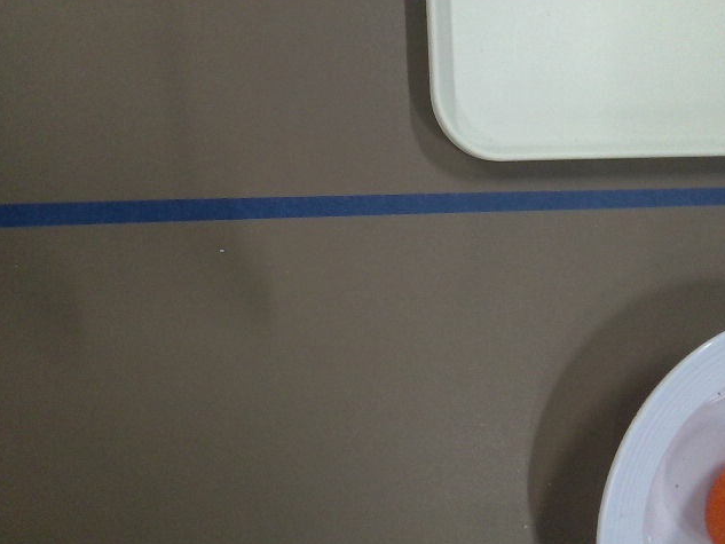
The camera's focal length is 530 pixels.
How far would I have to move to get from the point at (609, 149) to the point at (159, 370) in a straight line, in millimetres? Around 248 mm, point to point.
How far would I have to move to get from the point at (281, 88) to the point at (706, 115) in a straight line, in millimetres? Around 231 mm, point to point.
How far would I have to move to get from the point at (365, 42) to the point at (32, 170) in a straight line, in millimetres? Around 162 mm, point to point.
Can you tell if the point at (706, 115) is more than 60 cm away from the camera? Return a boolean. False
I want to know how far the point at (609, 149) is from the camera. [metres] I'd say 0.275 m.
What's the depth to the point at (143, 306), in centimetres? 24.2 cm, roughly.
